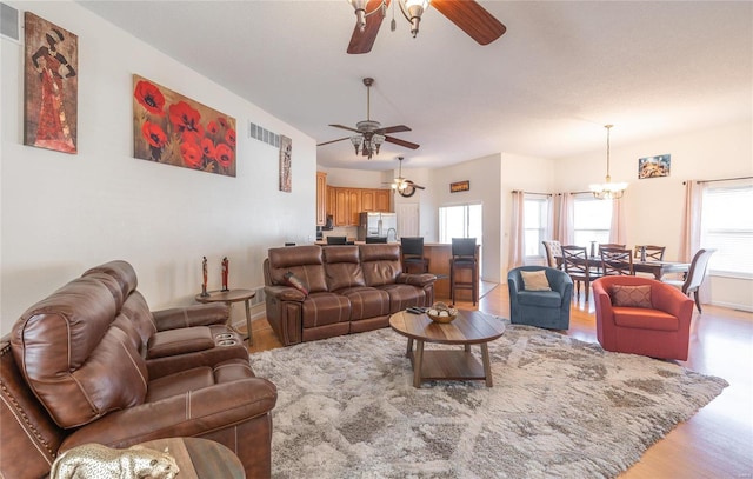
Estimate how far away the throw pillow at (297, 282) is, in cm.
357.8
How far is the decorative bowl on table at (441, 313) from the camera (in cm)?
275.9
